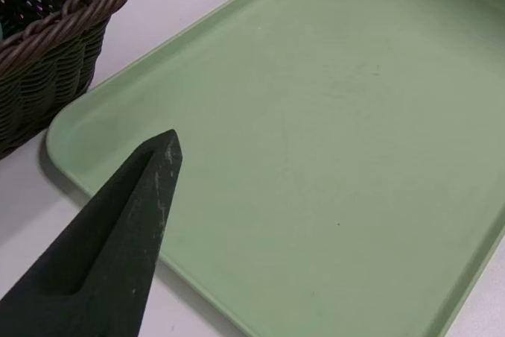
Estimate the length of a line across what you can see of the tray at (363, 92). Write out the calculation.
Physical size ≈ 27.3 cm
Opposite edges: (158, 47), (496, 243)
Size in pixels = √((496 − 158)² + (243 − 47)²) = 391 px
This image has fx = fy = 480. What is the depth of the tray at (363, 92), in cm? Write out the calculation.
Depth = focal length × physical size ÷ size in pixels = 480 × 27.3 ÷ 391 = 33.5 cm
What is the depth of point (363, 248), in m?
0.298
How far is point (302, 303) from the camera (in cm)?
27.4
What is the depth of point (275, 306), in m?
0.271
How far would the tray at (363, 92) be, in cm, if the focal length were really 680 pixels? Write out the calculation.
Depth = focal length × physical size ÷ size in pixels = 680 × 27.3 ÷ 391 = 47.5 cm
